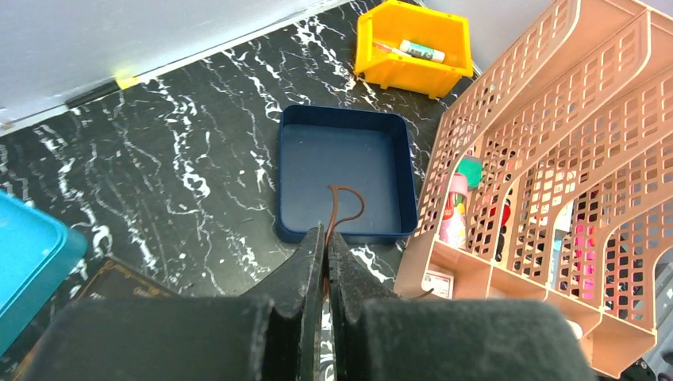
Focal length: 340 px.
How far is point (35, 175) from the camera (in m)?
0.425
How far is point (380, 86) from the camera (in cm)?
58.7
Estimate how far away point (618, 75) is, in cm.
34.9
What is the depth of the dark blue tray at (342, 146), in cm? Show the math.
Physical size ≈ 19.0 cm
Opposite edges: (279, 173), (412, 175)
Size in pixels = √((412 − 279)² + (175 − 173)²) = 133 px
Distance = focal length × physical size / size in pixels = 340 × 19.0 / 133 = 48.6 cm
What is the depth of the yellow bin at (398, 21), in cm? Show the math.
Physical size ≈ 18.7 cm
Opposite edges: (357, 38), (470, 60)
Size in pixels = √((470 − 357)² + (60 − 38)²) = 115 px
Distance = focal length × physical size / size in pixels = 340 × 18.7 / 115 = 55.3 cm
